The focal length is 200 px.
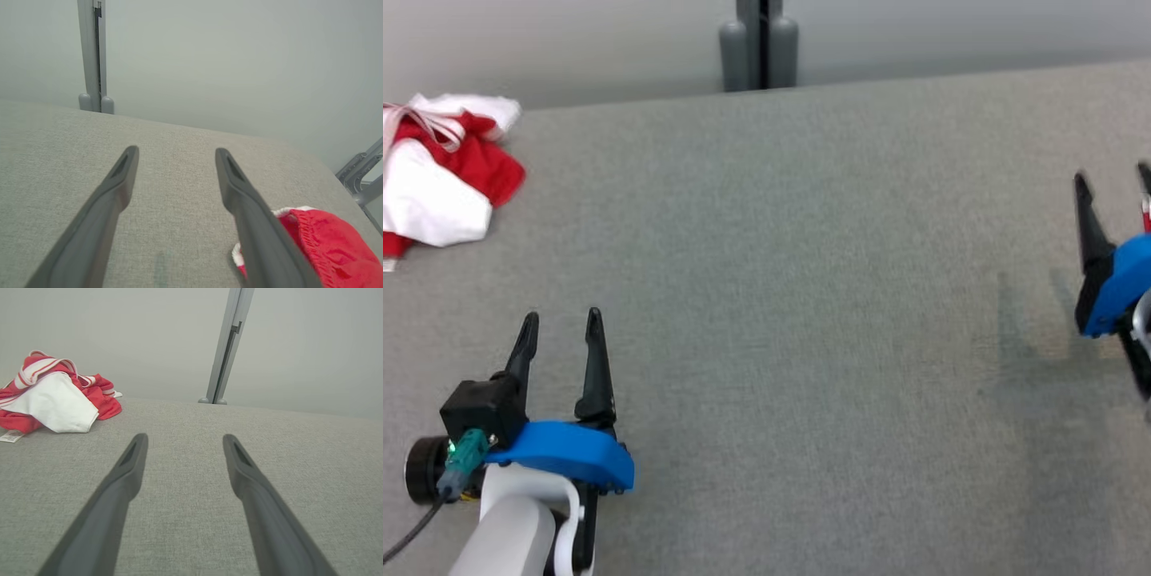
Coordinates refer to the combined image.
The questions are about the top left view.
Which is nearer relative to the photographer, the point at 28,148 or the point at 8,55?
the point at 28,148

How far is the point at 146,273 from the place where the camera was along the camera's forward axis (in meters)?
0.179

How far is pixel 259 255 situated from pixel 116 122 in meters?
0.332

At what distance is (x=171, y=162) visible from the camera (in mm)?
298

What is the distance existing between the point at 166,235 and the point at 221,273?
67 mm

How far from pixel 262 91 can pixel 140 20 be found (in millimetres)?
398

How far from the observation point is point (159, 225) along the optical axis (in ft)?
0.710

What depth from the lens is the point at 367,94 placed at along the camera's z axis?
24.23 inches

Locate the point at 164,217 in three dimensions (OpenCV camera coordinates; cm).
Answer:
(-3.1, 8.4, 22.6)

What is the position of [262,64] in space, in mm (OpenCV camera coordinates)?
(198, -225, 555)

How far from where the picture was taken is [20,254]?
0.160 m

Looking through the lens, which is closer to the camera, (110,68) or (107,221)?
(107,221)

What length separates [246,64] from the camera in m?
0.556

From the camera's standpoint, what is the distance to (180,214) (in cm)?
23.3

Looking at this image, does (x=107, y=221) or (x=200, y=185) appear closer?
(x=107, y=221)

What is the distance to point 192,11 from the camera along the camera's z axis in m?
0.468

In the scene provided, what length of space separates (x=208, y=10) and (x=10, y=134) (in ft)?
1.578
